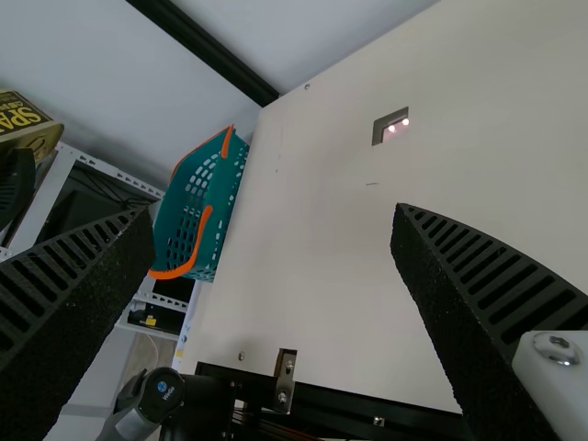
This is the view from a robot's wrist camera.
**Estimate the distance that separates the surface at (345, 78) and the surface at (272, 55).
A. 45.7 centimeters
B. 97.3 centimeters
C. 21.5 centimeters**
C. 21.5 centimeters

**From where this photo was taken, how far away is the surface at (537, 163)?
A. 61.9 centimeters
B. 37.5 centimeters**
B. 37.5 centimeters

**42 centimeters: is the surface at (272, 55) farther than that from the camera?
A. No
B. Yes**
B. Yes

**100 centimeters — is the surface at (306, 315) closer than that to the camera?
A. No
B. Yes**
B. Yes

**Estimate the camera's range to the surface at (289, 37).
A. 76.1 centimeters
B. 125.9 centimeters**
A. 76.1 centimeters

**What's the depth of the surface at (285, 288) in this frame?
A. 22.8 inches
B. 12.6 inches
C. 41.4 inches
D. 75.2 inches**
A. 22.8 inches

